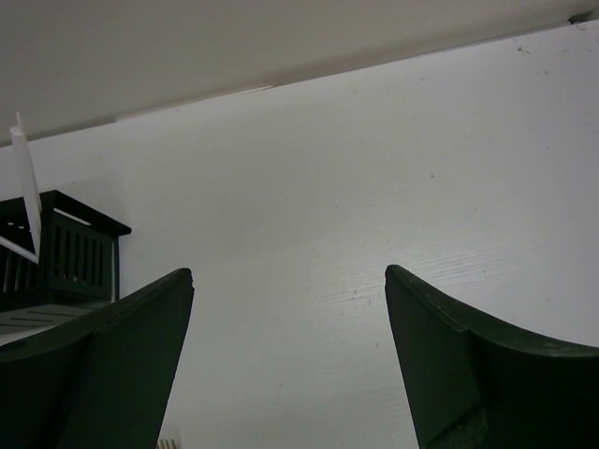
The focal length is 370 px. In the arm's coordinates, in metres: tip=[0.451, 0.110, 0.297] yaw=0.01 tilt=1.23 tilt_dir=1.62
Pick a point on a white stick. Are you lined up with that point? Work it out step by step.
White stick: pixel (21, 153)
Spot straight below the gripper: (330, 331)
Error right in the picture ≈ -0.219 m
Error up in the picture ≈ 0.118 m
Picture right, in the arm's axes = (cos(yaw), sin(yaw)) = (cos(0.01), sin(0.01)) = (1.000, 0.010)
Picture up, in the arm's axes = (-sin(yaw), cos(yaw)) = (-0.010, 1.000)
Move = error right · picture right + error up · picture up = -0.219 · (1.000, 0.010) + 0.118 · (-0.010, 1.000) = (-0.220, 0.116) m
Target = tip + move = (0.451, 0.110) + (-0.220, 0.116) = (0.231, 0.226) m
Length of the move = √((-0.220)² + 0.116²) = 0.249 m
Lined up (within 0.02 m)? 0.249 ≥ 0.02, so no
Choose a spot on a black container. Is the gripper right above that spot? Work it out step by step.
Black container: pixel (73, 281)
Spot straight below the gripper: (330, 331)
Error right in the picture ≈ -0.240 m
Error up in the picture ≈ 0.042 m
Picture right, in the arm's axes = (cos(yaw), sin(yaw)) = (cos(0.01), sin(0.01)) = (1.000, 0.010)
Picture up, in the arm's axes = (-sin(yaw), cos(yaw)) = (-0.010, 1.000)
Move = error right · picture right + error up · picture up = -0.240 · (1.000, 0.010) + 0.042 · (-0.010, 1.000) = (-0.240, 0.040) m
Target = tip + move = (0.451, 0.110) + (-0.240, 0.040) = (0.211, 0.150) m
Length of the move = √((-0.240)² + 0.040²) = 0.243 m
Lined up (within 0.02 m)? 0.243 ≥ 0.02, so no
